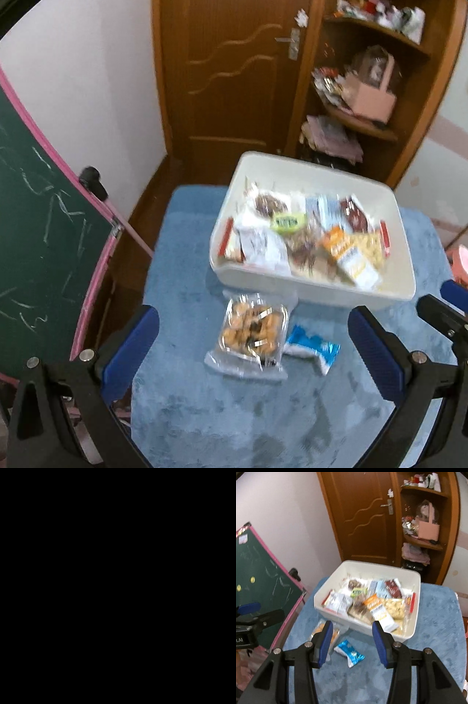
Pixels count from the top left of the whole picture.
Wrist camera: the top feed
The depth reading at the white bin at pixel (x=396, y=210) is 347 mm.
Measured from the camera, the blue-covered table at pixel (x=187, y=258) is 379 mm away.
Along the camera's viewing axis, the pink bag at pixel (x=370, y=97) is 648 mm out.
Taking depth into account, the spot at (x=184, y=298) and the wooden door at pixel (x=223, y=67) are 1287 mm apart.
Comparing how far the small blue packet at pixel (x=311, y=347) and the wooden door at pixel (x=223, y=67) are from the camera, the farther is the wooden door.
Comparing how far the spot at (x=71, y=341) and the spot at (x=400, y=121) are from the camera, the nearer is the spot at (x=71, y=341).
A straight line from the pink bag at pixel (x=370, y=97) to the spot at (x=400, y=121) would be 151 mm long.
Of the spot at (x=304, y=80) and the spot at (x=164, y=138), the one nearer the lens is the spot at (x=304, y=80).
